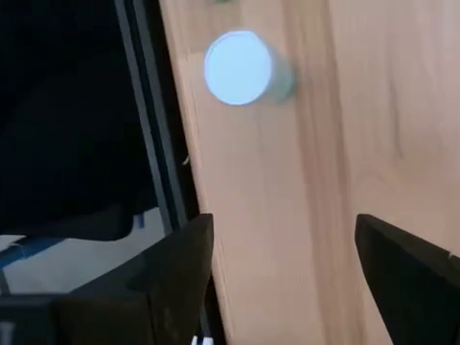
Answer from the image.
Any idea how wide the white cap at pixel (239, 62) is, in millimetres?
25 millimetres
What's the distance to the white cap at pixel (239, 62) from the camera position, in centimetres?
10.8 centimetres
